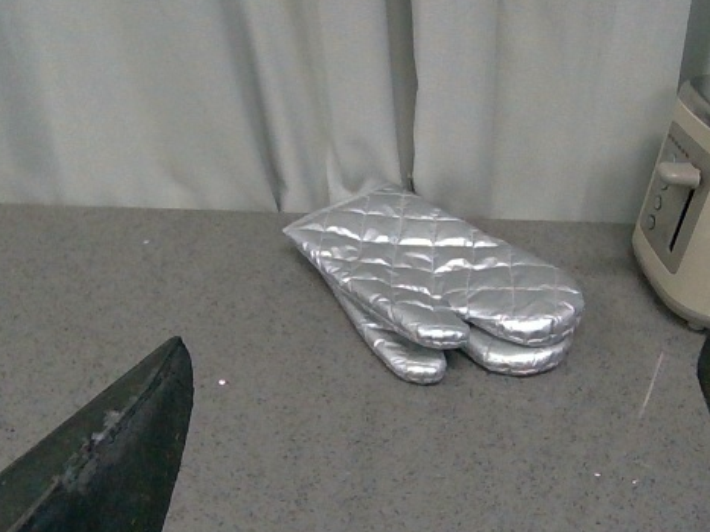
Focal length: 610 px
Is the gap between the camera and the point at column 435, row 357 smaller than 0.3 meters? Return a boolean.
False

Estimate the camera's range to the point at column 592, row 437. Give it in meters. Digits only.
0.437

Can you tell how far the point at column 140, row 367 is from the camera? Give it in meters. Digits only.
0.090

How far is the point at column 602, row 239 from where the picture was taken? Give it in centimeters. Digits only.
65.7

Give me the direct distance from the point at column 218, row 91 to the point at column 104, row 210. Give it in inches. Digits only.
8.0

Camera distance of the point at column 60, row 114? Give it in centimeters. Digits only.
64.3

